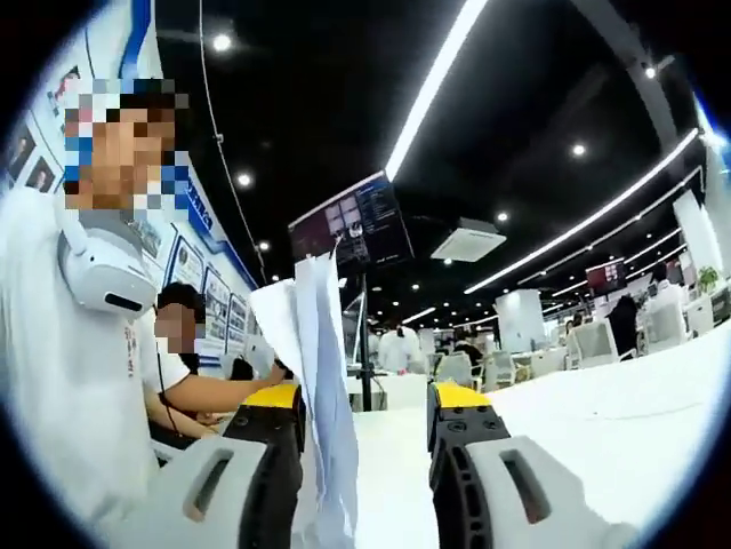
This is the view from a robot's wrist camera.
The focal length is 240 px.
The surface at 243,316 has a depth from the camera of 4.16 m.
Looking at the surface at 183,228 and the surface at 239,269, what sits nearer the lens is the surface at 183,228.
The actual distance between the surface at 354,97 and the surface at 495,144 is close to 1.60 m.
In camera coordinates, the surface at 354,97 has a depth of 1.71 m.
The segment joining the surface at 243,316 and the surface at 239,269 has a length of 0.93 m.
